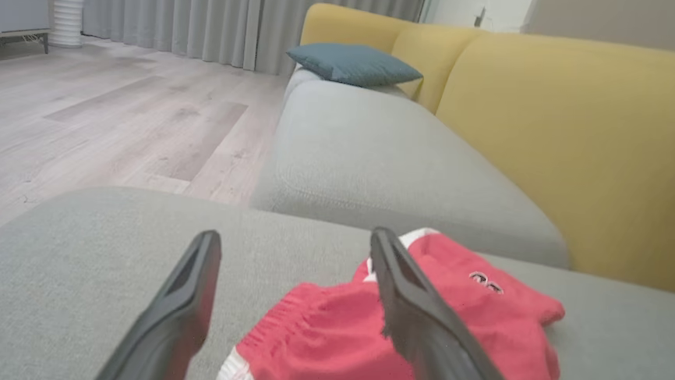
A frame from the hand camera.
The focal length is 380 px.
Input: Pixel (383, 361) and pixel (166, 45): which of them is farther from the lens?
Output: pixel (166, 45)
Input: Pixel (269, 139) and pixel (286, 69): which of them is farther from the lens?
Output: pixel (286, 69)
Input: Pixel (369, 138) and pixel (296, 28): which of them is farther from the lens?
Output: pixel (296, 28)
Input: What distance separates pixel (269, 139) from pixel (296, 28) in metres? Leave out the unit.
Output: 2.10
Input: What is the Euclidean distance between pixel (263, 26) and pixel (369, 138) in metres? Leave out the unit.
Output: 3.10
Input: How far from the camera would you say pixel (263, 26) is in metres? Leave out the unit.
Output: 3.53
